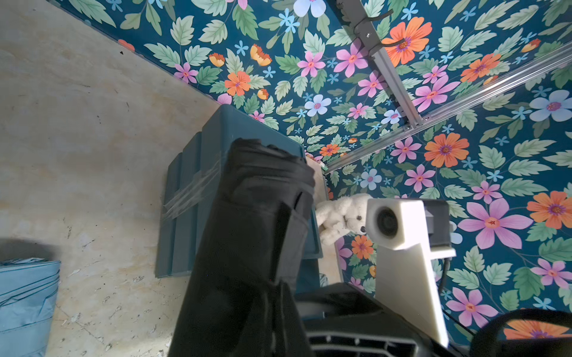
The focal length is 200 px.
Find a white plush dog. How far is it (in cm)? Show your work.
Pixel: (340, 214)
Edges: (341, 197), (349, 232)
Span in the image = sqrt((349 - 341)^2 + (232 - 197)^2) = 36 px
Real span: about 11.8 cm
Distance = focal length * real span / span in the image = 200 * 11.8 / 36 = 65.6 cm
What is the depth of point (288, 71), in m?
0.569
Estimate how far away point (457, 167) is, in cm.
65.6
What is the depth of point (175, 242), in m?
0.303
